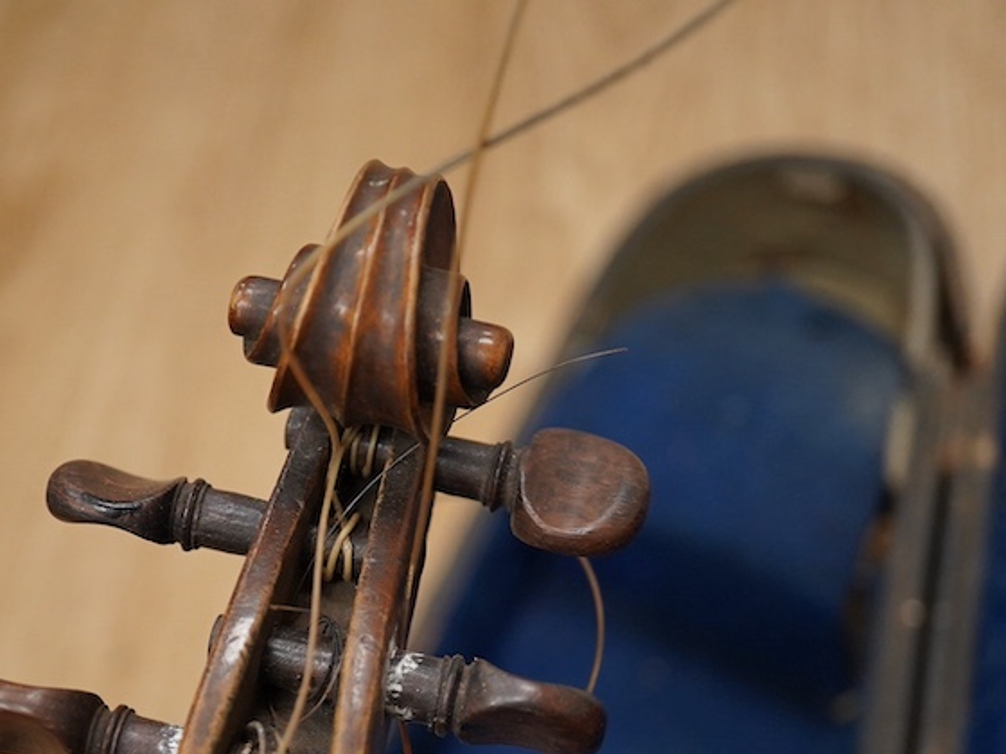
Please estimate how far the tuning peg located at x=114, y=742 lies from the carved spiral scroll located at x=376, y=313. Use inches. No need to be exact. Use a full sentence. The vector from the tuning peg located at x=114, y=742 to the carved spiral scroll located at x=376, y=313 has a length of 3 in.
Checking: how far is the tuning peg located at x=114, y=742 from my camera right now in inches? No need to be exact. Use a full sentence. The tuning peg located at x=114, y=742 appears at a camera distance of 11 in.
